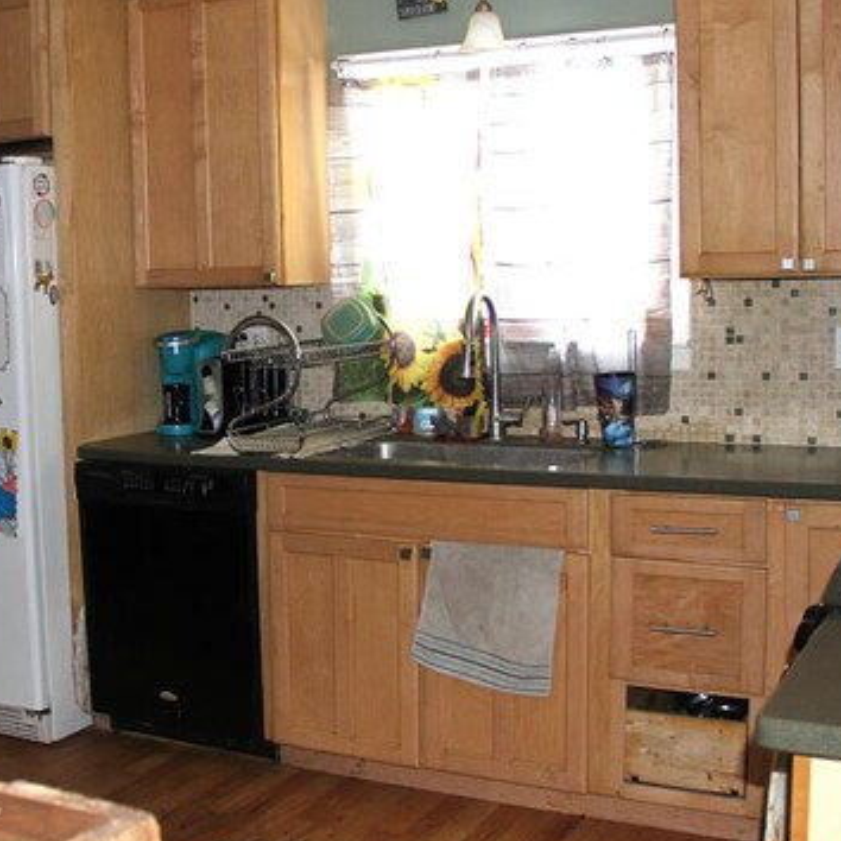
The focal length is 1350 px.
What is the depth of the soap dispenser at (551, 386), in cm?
381.6
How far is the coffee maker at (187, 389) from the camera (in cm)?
412.5
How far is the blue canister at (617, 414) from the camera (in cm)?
365.0
